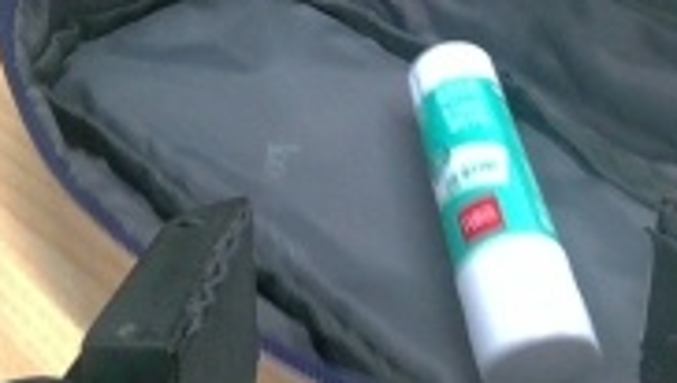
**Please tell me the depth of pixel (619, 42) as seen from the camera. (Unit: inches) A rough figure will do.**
9 inches

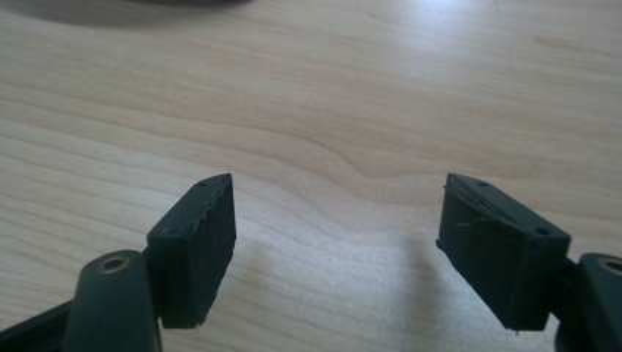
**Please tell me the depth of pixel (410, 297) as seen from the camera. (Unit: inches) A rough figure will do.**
4 inches

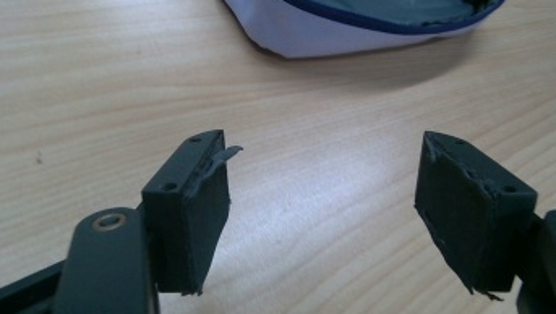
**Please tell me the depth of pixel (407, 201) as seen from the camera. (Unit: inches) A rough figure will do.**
7 inches

